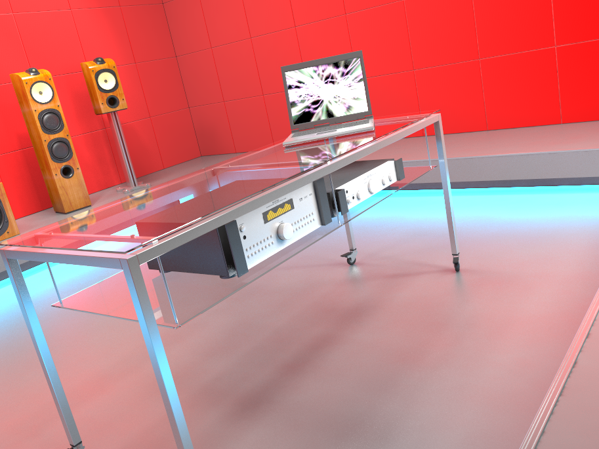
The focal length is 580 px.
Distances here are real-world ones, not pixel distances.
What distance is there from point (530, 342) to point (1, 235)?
11.0ft

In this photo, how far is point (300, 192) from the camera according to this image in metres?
1.69

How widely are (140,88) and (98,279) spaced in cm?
254

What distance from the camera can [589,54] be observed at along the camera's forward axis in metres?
3.57

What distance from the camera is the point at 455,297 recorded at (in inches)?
88.1

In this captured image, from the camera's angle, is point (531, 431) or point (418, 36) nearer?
point (531, 431)

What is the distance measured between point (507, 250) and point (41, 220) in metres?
3.28

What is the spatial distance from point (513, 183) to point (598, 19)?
111cm

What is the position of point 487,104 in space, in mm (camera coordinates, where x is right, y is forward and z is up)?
(1317, 4057, 843)

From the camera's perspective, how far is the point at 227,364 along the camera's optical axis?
2109 mm

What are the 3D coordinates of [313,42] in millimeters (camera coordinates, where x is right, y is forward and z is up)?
(112, 4734, 1480)

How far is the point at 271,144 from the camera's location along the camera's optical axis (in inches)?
91.4

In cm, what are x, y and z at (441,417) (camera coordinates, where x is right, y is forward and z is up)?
(38, 157, -52)

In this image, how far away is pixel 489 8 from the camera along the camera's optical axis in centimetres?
384

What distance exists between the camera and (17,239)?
4.98ft

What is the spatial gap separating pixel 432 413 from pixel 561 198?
6.48ft

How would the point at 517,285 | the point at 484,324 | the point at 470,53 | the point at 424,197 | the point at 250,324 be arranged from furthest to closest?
the point at 470,53, the point at 424,197, the point at 250,324, the point at 517,285, the point at 484,324

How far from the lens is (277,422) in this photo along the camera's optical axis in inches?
67.0

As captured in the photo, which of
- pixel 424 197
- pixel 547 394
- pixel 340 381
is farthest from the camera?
pixel 424 197

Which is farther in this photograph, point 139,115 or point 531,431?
point 139,115

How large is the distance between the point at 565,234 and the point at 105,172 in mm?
3868

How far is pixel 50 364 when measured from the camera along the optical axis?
161 cm

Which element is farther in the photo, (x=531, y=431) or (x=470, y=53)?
(x=470, y=53)
